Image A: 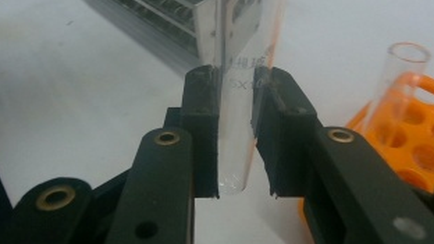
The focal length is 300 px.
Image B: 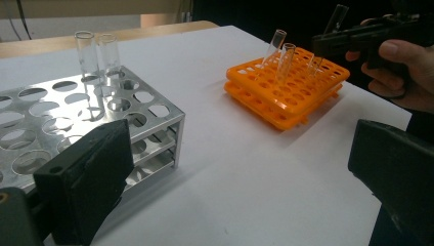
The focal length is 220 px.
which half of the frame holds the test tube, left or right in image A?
right
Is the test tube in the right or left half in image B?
left
